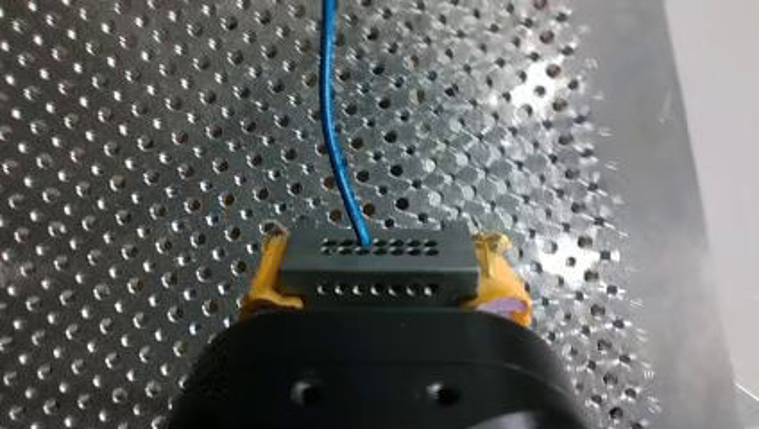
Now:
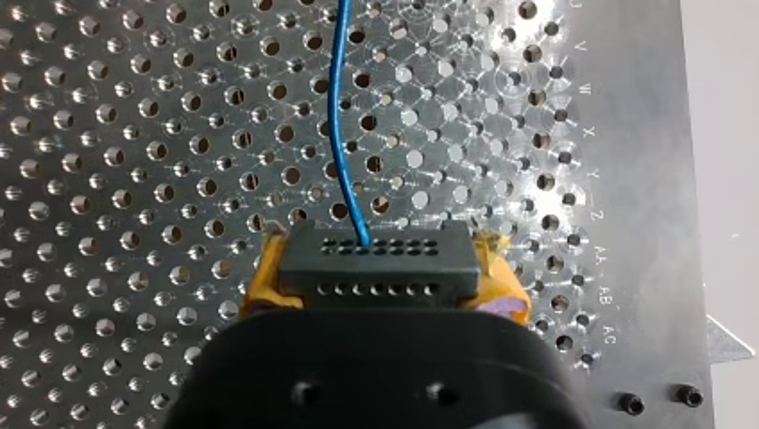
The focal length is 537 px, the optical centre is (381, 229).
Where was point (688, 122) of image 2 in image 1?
[704, 221]
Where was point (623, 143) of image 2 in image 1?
[651, 240]
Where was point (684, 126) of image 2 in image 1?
[701, 224]
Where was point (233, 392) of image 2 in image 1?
on the gripper
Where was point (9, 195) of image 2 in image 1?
[151, 301]
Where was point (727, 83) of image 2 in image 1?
[733, 186]
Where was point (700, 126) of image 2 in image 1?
[714, 222]
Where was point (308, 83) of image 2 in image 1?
[391, 202]
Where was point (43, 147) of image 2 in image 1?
[180, 261]
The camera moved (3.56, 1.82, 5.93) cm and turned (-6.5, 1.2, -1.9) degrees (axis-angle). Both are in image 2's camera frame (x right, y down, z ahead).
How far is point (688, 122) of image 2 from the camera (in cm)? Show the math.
Match in image 1: (704, 221)
Lens distortion: small
Corrected for the turn = (704, 221) rotated by (6.5, -1.2, 1.9) degrees = (692, 171)
Shift in y = 171 - 122 = 49 px
Pixels from centre = 171 - 229 = -58 px
Depth = (focal length * move down - pixels from centre * move ahead) / shift = (537 * 1.82 - (-58) * 5.93) / 49 = (977.34 - (-343.94)) / 49 = 1321.28 / 49 = 27.0 cm
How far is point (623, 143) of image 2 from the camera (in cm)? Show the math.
Match in image 1: (651, 240)
Lens distortion: small
Corrected for the turn = (651, 240) rotated by (6.5, -1.2, 1.9) degrees = (638, 188)
Shift in y = 188 - 143 = 45 px
Pixels from centre = 188 - 229 = -41 px
Depth = (focal length * move down - pixels from centre * move ahead) / shift = (537 * 1.82 - (-41) * 5.93) / 45 = (977.34 - (-243.13)) / 45 = 1220.47 / 45 = 27.1 cm
